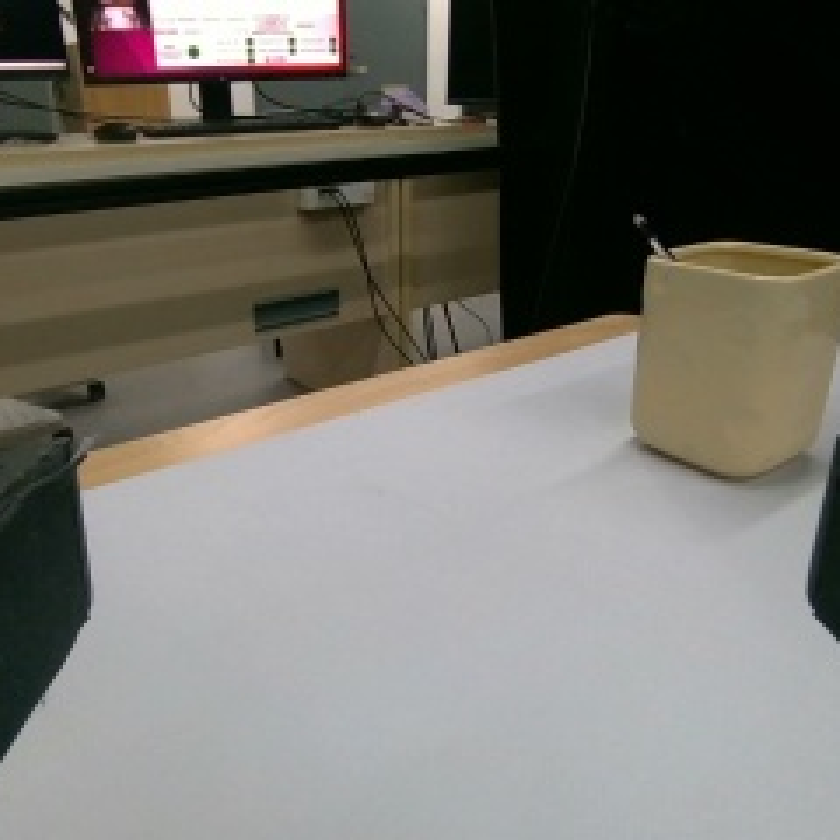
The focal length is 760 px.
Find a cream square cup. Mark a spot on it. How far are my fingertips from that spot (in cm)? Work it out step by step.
Where the fingertips would meet: pixel (429, 470), depth ≈ 11.4 cm
Cream square cup: pixel (743, 299), depth ≈ 36.1 cm
Ahead = object depth - fingertip depth = 36.1 - 11.4 = 24.7 cm
Right of the fingertips ≈ 17.1 cm
Down from the fingertips ≈ -6.5 cm
Straight-line distance = √(ahead² + right² + down²) = √(24.7² + 17.1² + (-6.5)²) = 30.7 cm
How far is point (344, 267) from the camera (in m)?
1.652
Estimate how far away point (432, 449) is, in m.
0.450
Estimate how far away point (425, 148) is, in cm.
137.1
